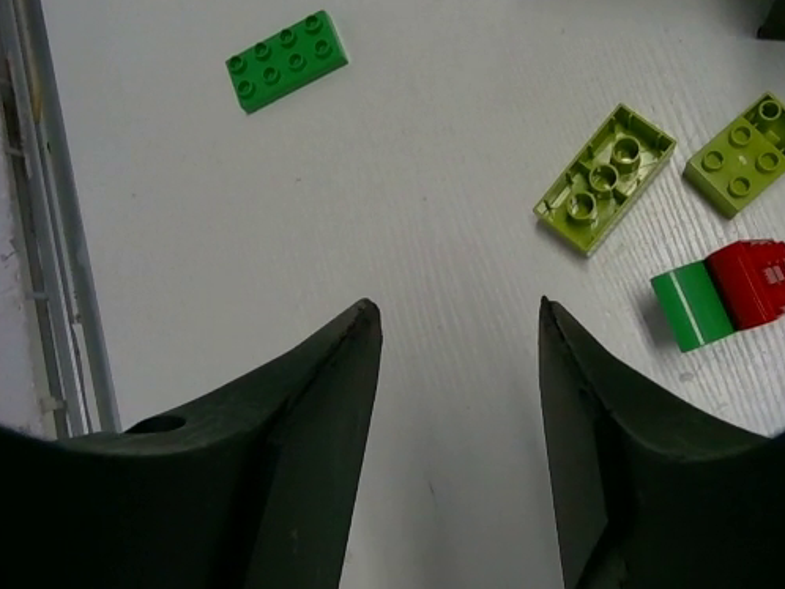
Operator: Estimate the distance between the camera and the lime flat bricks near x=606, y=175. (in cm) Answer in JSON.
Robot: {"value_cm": 28.9}
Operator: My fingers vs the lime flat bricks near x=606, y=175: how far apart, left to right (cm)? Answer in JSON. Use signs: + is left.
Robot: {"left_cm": -6.2}
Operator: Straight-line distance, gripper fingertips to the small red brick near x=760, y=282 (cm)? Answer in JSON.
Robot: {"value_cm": 13.4}
